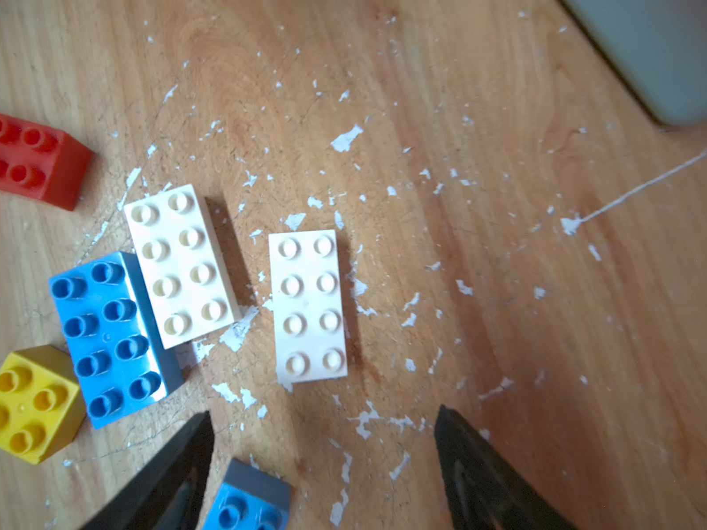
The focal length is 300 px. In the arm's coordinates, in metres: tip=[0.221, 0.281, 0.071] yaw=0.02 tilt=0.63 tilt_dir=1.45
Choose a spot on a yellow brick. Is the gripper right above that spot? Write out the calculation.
Yellow brick: at (28, 414)
Where the gripper would land: (315, 383)
Gap right in the picture ≈ -0.120 m
Gap up in the picture ≈ -0.007 m
Picture right, in the arm's axes = (cos(yaw), sin(yaw)) = (cos(0.02), sin(0.02)) = (1.000, 0.020)
Picture up, in the arm's axes = (-sin(yaw), cos(yaw)) = (-0.020, 1.000)
Move = gap right × picture right + gap up × picture up = -0.120 × (1.000, 0.020) + (-0.007) × (-0.020, 1.000) = (-0.120, -0.009) m
New position = tip + move = (0.221, 0.281) + (-0.120, -0.009) = (0.101, 0.272) m
Distance to move = √((-0.120)² + (-0.009)²) = 0.120 m
Lined up (within 0.02 m)? 0.120 ≥ 0.02, so no
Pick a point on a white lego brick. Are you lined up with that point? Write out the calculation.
White lego brick: at (179, 252)
Where the gripper would land: (315, 383)
Gap right in the picture ≈ -0.066 m
Gap up in the picture ≈ 0.059 m
Picture right, in the arm's axes = (cos(yaw), sin(yaw)) = (cos(0.02), sin(0.02)) = (1.000, 0.020)
Picture up, in the arm's axes = (-sin(yaw), cos(yaw)) = (-0.020, 1.000)
Move = gap right × picture right + gap up × picture up = -0.066 × (1.000, 0.020) + 0.059 × (-0.020, 1.000) = (-0.067, 0.058) m
New position = tip + move = (0.221, 0.281) + (-0.067, 0.058) = (0.154, 0.339) m
Distance to move = √((-0.067)² + 0.058²) = 0.089 m
Lined up (within 0.02 m)? 0.089 ≥ 0.02, so no
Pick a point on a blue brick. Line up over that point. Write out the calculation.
Blue brick: at (128, 372)
Where the gripper would land: (315, 383)
Gap right in the picture ≈ -0.084 m
Gap up in the picture ≈ 0.009 m
Picture right, in the arm's axes = (cos(yaw), sin(yaw)) = (cos(0.02), sin(0.02)) = (1.000, 0.020)
Picture up, in the arm's axes = (-sin(yaw), cos(yaw)) = (-0.020, 1.000)
Move = gap right × picture right + gap up × picture up = -0.084 × (1.000, 0.020) + 0.009 × (-0.020, 1.000) = (-0.084, 0.007) m
New position = tip + move = (0.221, 0.281) + (-0.084, 0.007) = (0.137, 0.288) m
Distance to move = √((-0.084)² + 0.007²) = 0.084 m
Lined up already (within 0.02 m)? 0.084 ≥ 0.02, so no
